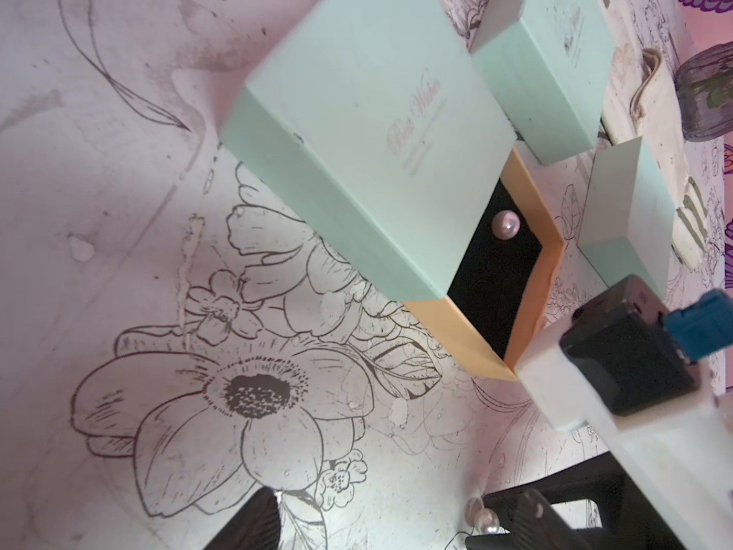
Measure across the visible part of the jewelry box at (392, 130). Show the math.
Physical span ~ 16.5 cm
Opposite edges: (289, 33), (552, 280)
Span in pixels = sqrt((552 - 289)**2 + (280 - 33)**2) = 361 px
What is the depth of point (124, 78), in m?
0.107
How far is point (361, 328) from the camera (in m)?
0.158
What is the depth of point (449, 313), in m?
0.150
